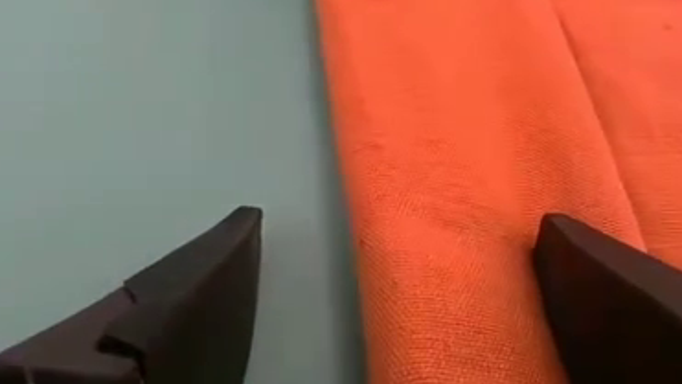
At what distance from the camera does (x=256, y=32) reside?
14.6 centimetres

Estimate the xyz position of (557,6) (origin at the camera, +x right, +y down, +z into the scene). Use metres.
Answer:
(0.056, -0.048, 0.149)

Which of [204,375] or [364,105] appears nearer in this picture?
[204,375]

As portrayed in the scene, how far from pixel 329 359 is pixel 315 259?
0.064 feet

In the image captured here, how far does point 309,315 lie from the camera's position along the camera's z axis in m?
0.116

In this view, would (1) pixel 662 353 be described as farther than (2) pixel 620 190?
No

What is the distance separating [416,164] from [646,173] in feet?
0.167

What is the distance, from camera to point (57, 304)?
0.110 metres

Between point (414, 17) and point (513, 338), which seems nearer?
point (513, 338)

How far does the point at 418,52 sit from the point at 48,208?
0.276 feet

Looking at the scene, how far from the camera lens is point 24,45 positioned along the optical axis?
0.134 m

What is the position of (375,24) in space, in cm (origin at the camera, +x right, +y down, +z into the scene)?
(0.8, -3.9, 13.5)

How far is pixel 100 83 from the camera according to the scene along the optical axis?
0.436 feet

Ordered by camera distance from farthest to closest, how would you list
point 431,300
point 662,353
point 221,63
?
1. point 221,63
2. point 431,300
3. point 662,353

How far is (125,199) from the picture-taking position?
0.121 meters

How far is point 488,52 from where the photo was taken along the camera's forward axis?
0.133 metres

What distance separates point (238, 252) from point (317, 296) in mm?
32

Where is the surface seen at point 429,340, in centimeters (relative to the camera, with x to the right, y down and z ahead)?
(1.4, 2.4, 9.8)

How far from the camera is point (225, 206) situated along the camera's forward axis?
12.3cm

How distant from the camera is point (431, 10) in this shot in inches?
5.46

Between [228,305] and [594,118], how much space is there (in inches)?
3.35

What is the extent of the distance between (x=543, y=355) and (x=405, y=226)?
0.031 m

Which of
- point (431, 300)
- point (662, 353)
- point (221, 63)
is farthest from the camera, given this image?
point (221, 63)
